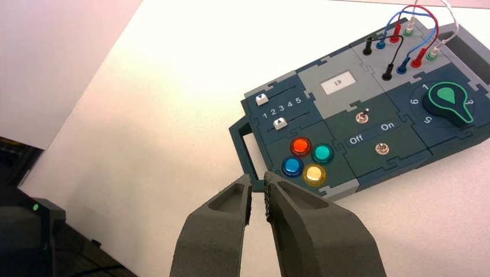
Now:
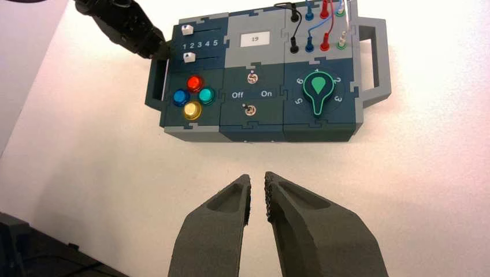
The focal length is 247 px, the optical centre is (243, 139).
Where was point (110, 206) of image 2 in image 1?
[137, 207]
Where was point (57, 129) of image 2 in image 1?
[100, 130]
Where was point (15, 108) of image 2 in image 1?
[68, 107]
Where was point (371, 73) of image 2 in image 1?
hidden
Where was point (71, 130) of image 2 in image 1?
[113, 132]
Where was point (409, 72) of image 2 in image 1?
hidden
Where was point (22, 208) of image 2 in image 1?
[56, 198]
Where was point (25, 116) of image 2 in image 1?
[74, 116]
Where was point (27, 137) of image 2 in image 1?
[73, 134]
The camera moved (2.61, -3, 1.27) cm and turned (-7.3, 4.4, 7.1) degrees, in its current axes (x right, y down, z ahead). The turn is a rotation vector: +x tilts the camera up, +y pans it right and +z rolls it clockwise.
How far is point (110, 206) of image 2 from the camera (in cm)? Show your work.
Match in image 1: (137, 207)
Lens distortion: small
Without the rotation = (137, 207) rotated by (7.3, -4.4, -7.1) degrees = (125, 190)
Disparity in y = 190 − 206 = -16 px
Pixels from centre = 190 − 139 = 51 px
Depth = (focal length × move down − pixels from centre × move ahead) ÷ disparity = (247 × (-3) − 51 × 1.27) ÷ (-16) = (-741 − 64.77) ÷ (-16) = -805.77 ÷ (-16) = 50.4 cm
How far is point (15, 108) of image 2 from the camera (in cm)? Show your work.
Match in image 1: (68, 107)
Lens distortion: small
Without the rotation = (68, 107) rotated by (7.3, -4.4, -7.1) degrees = (29, 97)
Disparity in x = 29 − 15 = 14 px
Pixels from centre = 29 − 243 = -214 px
Depth = (focal length × move right − pixels from centre × move ahead) ÷ disparity = (247 × 2.61 − (-214) × 1.27) ÷ 14 = (644.67 − (-271.78)) ÷ 14 = 916.45 ÷ 14 = 65.5 cm
